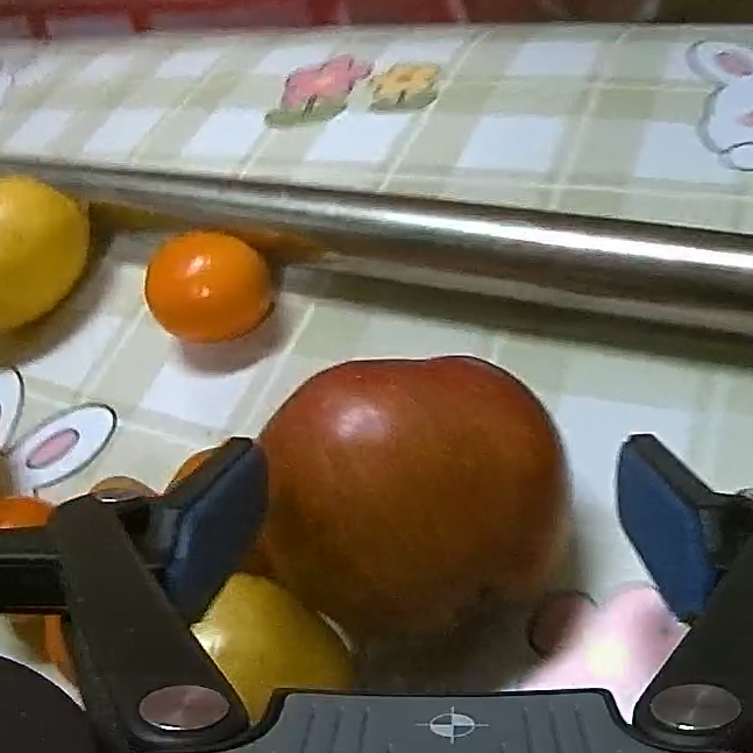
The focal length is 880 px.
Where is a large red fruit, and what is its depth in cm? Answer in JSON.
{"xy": [420, 494], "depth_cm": 16.7}
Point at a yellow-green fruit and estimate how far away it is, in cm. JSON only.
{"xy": [6, 241], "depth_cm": 28.3}
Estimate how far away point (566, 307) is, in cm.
24.6
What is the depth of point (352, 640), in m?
0.182
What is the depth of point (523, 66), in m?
0.361
